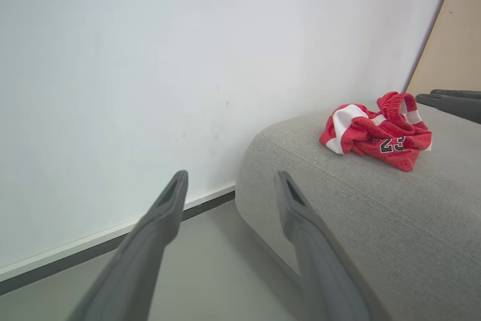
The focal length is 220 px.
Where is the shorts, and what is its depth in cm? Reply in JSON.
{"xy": [377, 132], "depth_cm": 34.1}
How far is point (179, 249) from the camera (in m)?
0.565
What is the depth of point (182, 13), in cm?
39.3
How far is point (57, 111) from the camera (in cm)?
35.0
